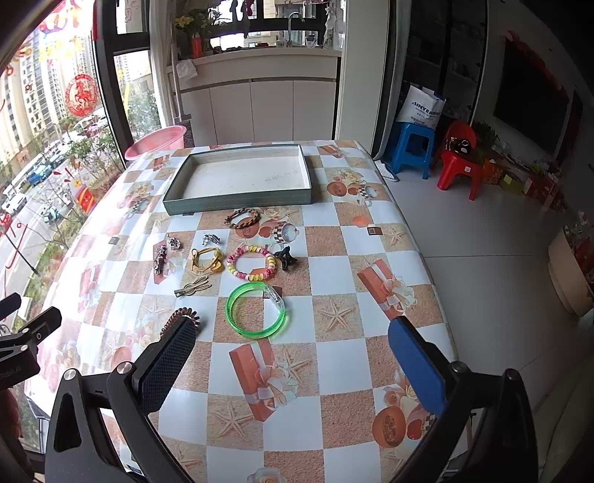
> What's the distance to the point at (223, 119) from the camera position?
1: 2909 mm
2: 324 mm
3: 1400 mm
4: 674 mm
3
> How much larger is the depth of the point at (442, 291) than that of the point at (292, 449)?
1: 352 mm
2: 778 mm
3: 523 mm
2
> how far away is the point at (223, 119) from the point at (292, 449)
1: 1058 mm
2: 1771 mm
2
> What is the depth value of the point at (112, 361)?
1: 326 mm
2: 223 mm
2
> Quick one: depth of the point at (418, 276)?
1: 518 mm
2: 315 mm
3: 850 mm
2
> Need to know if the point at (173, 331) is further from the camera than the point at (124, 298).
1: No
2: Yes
1
